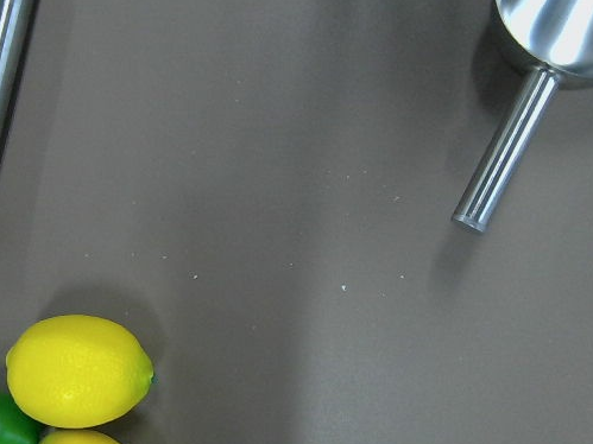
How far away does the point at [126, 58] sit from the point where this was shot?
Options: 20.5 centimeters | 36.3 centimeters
36.3 centimeters
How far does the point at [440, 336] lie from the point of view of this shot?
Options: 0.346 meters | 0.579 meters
0.346 meters
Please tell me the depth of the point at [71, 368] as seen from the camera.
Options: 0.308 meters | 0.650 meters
0.308 meters
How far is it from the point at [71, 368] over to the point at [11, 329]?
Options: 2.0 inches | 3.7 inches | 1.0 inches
3.7 inches
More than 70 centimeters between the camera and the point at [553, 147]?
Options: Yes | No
No
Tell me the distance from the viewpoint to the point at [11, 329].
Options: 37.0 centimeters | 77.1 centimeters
37.0 centimeters
